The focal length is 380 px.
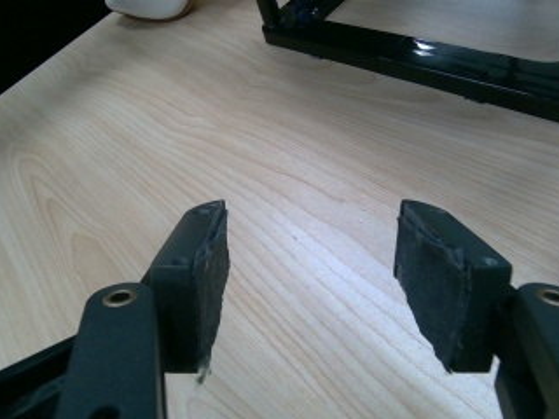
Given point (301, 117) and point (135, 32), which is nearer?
point (301, 117)

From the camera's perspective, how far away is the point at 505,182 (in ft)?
0.63

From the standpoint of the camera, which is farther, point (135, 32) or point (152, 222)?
point (135, 32)

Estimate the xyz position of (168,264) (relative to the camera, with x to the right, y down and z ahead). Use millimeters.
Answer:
(-21, 10, 70)

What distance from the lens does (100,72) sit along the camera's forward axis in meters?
0.42

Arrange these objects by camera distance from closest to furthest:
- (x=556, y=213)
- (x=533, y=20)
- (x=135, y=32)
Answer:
(x=556, y=213) < (x=533, y=20) < (x=135, y=32)

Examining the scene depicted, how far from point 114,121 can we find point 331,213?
239mm

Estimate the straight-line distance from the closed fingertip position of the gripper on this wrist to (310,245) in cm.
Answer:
9.7

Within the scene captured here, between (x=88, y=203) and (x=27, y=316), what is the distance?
0.293 feet

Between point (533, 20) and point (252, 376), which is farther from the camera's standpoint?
point (533, 20)

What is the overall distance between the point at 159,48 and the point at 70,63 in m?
0.14

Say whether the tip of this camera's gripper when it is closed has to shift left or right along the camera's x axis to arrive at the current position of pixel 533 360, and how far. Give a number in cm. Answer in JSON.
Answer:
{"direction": "right", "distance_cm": 3.1}

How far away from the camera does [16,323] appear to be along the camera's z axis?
24.5cm

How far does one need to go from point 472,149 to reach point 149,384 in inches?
8.26

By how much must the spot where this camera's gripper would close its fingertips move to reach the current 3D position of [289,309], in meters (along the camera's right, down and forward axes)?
(-0.005, 0.044, 0.079)

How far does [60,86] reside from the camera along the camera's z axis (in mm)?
429

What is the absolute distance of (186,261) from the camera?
71 millimetres

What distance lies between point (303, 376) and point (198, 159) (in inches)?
6.72

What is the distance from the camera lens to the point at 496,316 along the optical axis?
0.07 meters

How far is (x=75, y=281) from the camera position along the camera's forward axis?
0.816 feet

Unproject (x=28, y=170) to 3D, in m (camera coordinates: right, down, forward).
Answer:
(-0.230, -0.036, 0.348)

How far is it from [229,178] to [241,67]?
12.8 cm

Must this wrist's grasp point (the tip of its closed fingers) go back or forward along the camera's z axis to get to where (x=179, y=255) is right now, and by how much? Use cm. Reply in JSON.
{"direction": "back", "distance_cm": 3.9}

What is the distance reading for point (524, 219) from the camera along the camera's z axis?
0.585 feet

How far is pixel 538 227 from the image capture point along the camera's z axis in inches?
6.85

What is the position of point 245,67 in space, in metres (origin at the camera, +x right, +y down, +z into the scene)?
(-0.030, -0.124, 0.330)

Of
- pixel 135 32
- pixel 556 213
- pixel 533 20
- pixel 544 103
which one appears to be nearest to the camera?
pixel 556 213
